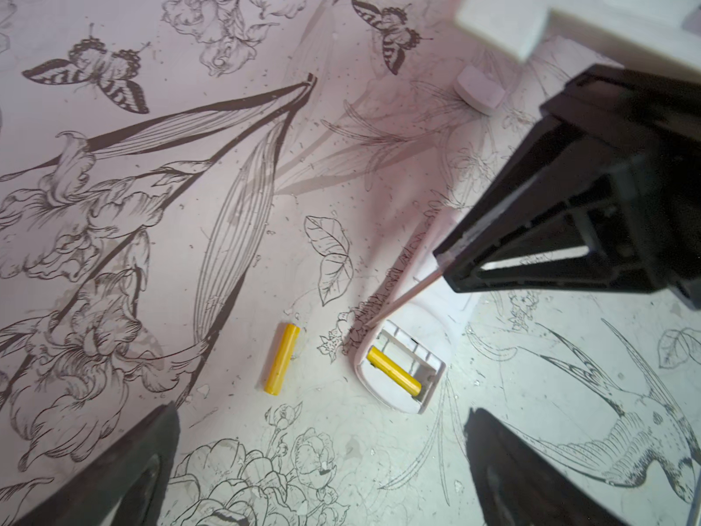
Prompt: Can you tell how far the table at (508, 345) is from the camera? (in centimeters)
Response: 24.5 cm

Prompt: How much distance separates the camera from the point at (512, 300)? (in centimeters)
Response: 25.6 cm

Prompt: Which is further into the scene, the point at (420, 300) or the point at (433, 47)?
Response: the point at (433, 47)

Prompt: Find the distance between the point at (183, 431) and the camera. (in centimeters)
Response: 17.7 cm

